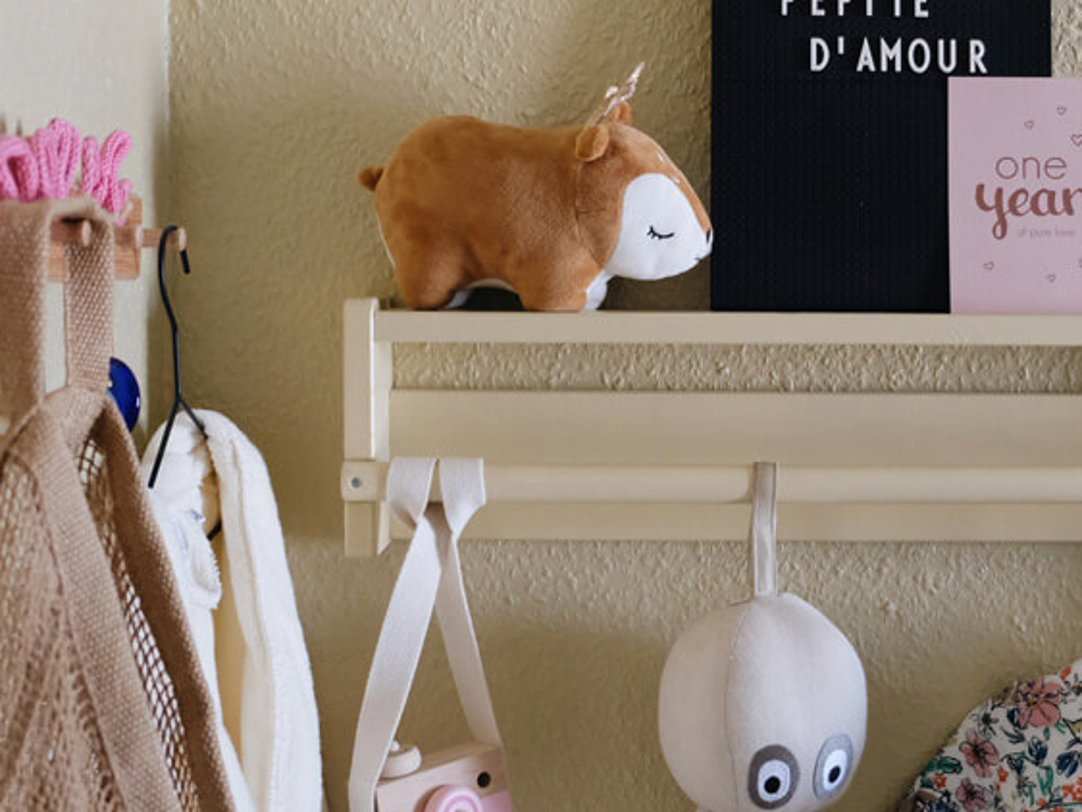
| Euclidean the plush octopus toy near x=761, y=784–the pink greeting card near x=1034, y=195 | 1.3ft |
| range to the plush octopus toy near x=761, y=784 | 4.3ft |
